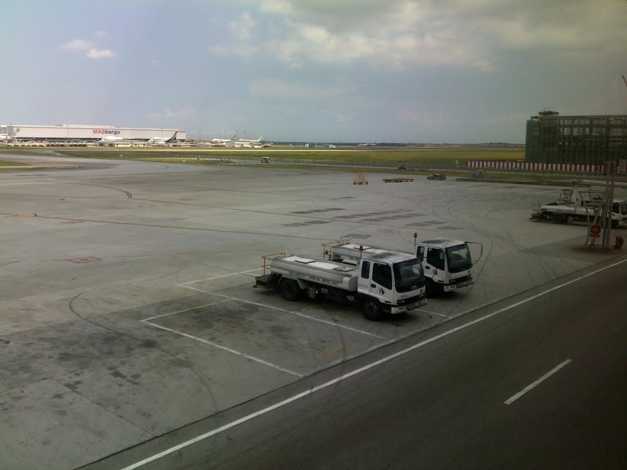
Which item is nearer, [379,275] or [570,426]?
[570,426]

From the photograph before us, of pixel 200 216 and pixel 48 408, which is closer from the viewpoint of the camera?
pixel 48 408

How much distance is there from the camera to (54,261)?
30797mm

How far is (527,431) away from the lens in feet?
40.2

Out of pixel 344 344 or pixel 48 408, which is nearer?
pixel 48 408

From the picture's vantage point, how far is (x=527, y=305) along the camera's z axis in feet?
76.0

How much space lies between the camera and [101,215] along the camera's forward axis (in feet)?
161

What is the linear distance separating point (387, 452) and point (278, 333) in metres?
8.72

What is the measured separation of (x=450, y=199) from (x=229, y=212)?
27.8 m

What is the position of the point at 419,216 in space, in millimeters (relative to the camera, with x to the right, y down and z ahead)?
(9739, -1722, 50344)

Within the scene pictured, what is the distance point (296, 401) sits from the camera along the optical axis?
14.2 meters

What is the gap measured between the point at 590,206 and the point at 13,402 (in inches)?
1833

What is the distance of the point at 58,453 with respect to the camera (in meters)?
11.6

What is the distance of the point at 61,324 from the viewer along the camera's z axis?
2006 centimetres

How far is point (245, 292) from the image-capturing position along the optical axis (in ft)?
81.8

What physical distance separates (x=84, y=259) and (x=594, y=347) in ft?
86.1

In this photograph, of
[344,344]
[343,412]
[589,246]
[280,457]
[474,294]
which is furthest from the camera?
[589,246]

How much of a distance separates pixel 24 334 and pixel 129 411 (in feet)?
25.3

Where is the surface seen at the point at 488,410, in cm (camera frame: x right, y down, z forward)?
(426, 429, 1331)

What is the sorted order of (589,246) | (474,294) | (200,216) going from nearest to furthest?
(474,294) < (589,246) < (200,216)

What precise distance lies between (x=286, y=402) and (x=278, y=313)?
315 inches

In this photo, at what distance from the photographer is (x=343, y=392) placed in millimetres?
14648

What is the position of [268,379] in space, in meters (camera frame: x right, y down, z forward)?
(-1.29, 4.15, 15.65)
